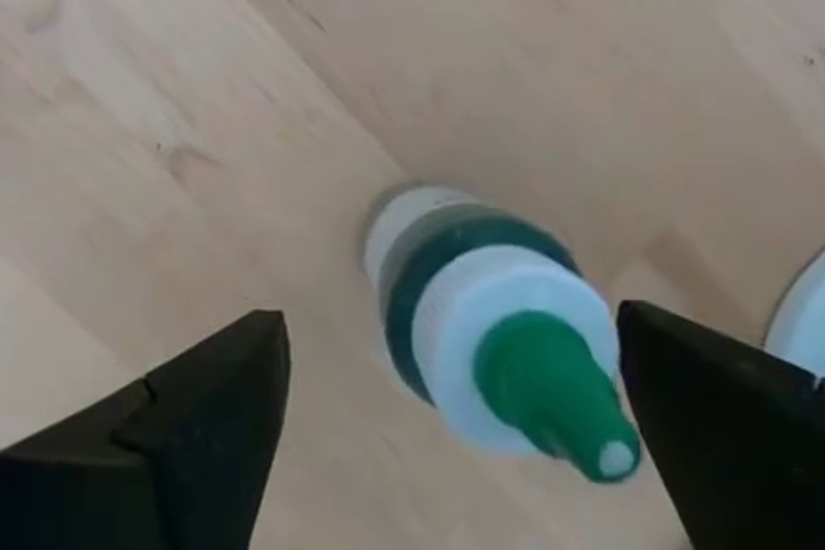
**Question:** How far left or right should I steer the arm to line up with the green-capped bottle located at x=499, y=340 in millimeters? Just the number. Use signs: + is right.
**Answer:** 5

